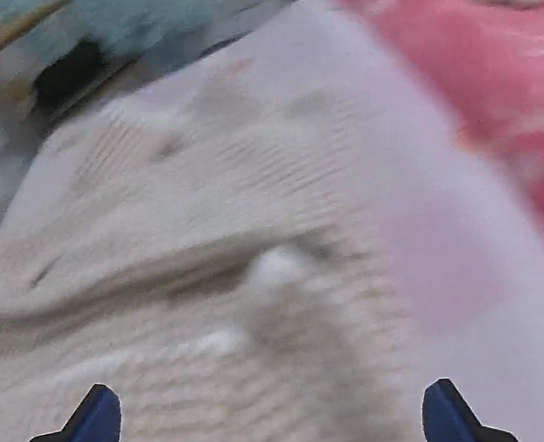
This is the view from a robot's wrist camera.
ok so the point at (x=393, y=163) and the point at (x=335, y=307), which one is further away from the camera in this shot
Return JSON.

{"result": "point at (x=393, y=163)"}

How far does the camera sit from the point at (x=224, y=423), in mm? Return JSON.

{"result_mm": 204}

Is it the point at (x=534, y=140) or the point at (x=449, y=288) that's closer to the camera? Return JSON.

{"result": "point at (x=449, y=288)"}

